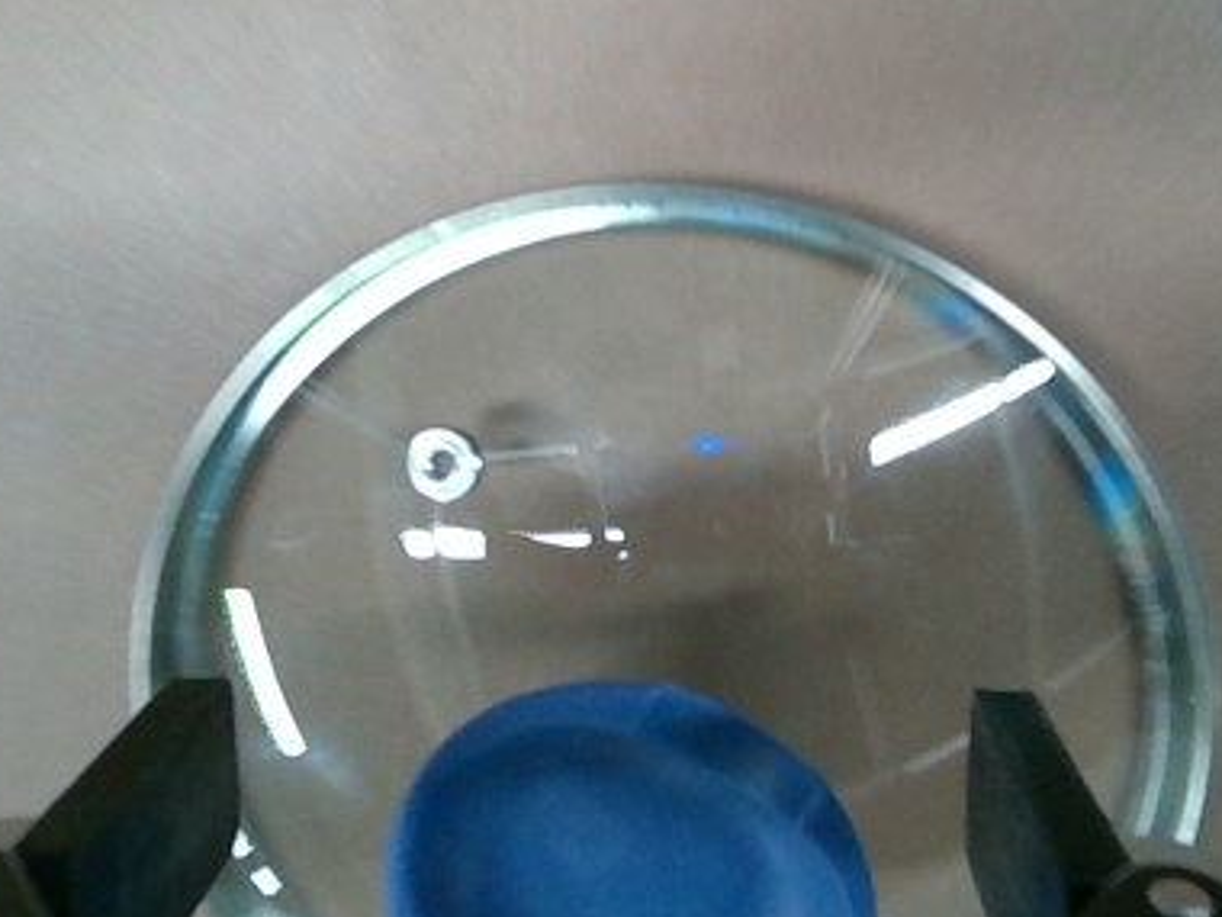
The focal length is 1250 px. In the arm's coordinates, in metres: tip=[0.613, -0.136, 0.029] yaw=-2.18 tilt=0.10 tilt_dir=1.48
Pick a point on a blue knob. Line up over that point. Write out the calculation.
Blue knob: at (625, 867)
Going straight down, the gripper lands at: (603, 758)
Error right in the picture ~ 0.005 m
Error up in the picture ~ -0.007 m
Picture right, in the arm's axes = (cos(yaw), sin(yaw)) = (cos(-2.18), sin(-2.18)) = (-0.572, -0.820)
Picture up, in the arm's axes = (-sin(yaw), cos(yaw)) = (0.820, -0.572)
Move = error right * picture right + error up * picture up = 0.005 * (-0.572, -0.820) + (-0.007) * (0.820, -0.572) = (-0.009, 0.000) m
Target = tip + move = (0.613, -0.136) + (-0.009, 0.000) = (0.604, -0.136) m
Length of the move = sqrt((-0.009)**2 + 0.000**2) = 0.009 m
Lined up already (within 0.02 m)? 0.009 < 0.02, so yes
